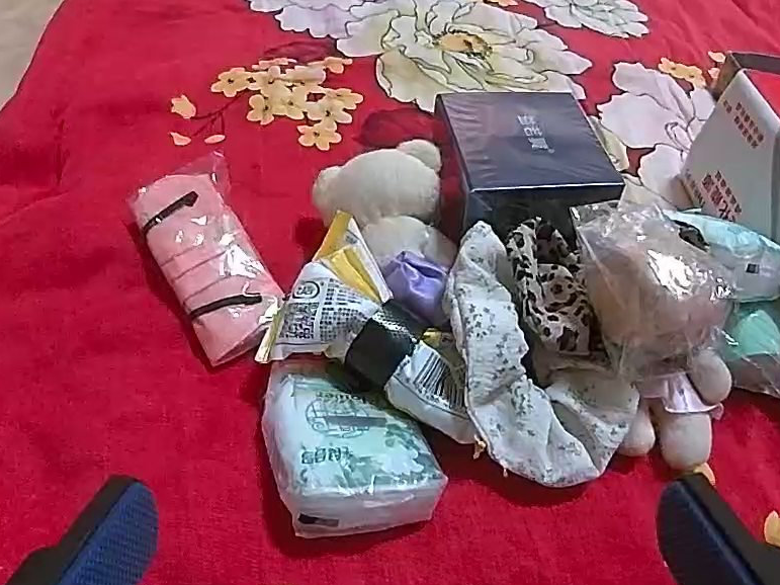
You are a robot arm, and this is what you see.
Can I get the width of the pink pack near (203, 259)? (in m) Somewhere near 0.045 m.
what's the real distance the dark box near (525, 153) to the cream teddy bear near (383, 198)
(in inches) Approximately 2.7 in.
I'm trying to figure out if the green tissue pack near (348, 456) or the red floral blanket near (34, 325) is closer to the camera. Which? The green tissue pack is closer.
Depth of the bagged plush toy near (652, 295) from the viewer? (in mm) About 214 mm.
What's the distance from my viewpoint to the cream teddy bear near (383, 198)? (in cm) Estimated at 27.8 cm.
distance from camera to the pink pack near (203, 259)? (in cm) Maybe 27.2 cm.
